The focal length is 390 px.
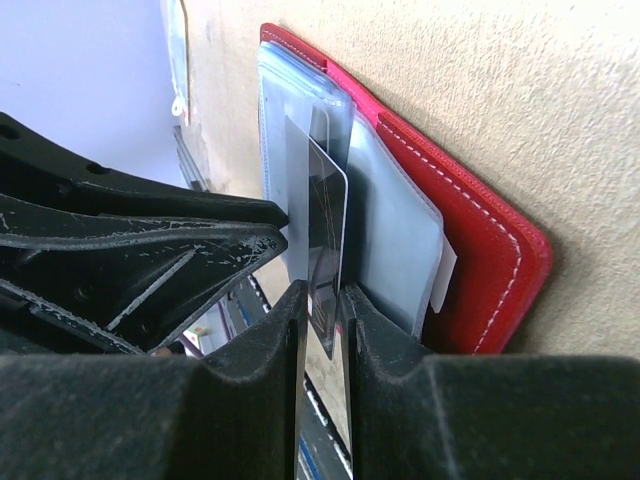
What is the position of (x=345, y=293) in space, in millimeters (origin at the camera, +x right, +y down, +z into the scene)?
(6, 16, 128)

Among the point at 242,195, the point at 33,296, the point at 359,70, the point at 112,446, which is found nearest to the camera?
the point at 112,446

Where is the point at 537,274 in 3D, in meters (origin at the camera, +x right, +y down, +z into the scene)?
(0.038, 0.005, 0.070)

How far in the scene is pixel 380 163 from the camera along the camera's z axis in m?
0.103

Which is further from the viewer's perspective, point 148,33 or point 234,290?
point 148,33

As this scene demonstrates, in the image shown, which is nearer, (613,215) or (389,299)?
(613,215)

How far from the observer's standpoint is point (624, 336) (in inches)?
2.51

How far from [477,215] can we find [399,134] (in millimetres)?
30

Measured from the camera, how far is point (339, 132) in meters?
0.121

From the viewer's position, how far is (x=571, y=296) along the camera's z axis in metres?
0.071

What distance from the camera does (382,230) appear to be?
108 millimetres

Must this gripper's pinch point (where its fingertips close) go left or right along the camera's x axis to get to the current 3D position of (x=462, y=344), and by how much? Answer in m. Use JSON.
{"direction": "right", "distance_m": 0.034}

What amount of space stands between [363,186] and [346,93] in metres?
0.030

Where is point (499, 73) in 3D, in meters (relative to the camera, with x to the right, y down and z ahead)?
(0.033, -0.033, 0.075)

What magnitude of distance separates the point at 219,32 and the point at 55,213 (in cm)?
19.0

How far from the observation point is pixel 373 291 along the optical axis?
12.2 cm

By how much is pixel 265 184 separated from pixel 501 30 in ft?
0.443

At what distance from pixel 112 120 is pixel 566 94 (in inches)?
27.85

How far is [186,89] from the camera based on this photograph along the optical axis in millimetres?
463

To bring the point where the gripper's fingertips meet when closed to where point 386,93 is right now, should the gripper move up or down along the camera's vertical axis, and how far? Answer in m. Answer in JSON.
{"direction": "up", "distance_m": 0.058}

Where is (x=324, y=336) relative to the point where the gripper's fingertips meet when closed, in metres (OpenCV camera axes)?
(0.000, 0.021, 0.009)

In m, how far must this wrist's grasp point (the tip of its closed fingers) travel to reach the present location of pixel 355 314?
0.046

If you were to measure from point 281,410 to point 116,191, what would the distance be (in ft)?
0.420

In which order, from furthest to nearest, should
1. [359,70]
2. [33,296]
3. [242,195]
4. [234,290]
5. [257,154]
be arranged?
1. [234,290]
2. [242,195]
3. [257,154]
4. [33,296]
5. [359,70]

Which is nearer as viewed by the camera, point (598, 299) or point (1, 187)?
point (598, 299)

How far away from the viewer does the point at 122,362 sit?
3.4 centimetres

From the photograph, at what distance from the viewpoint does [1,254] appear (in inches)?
5.27
